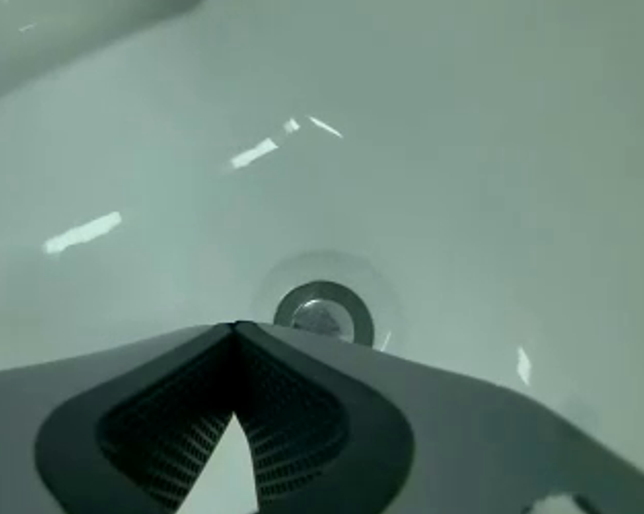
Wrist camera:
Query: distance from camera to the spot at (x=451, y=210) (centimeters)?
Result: The spot at (x=451, y=210) is at a depth of 52.9 centimeters.
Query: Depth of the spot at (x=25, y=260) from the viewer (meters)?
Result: In this image, the depth of the spot at (x=25, y=260) is roughly 0.327 meters.
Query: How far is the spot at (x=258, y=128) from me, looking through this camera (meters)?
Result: The estimated depth of the spot at (x=258, y=128) from the camera is 0.403 meters.
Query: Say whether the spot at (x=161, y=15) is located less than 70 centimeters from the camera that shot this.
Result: Yes
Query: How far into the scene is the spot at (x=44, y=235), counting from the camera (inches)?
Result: The distance from the camera to the spot at (x=44, y=235) is 13.1 inches.
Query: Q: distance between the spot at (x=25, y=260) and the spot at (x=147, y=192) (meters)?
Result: The distance from the spot at (x=25, y=260) to the spot at (x=147, y=192) is 0.215 meters.
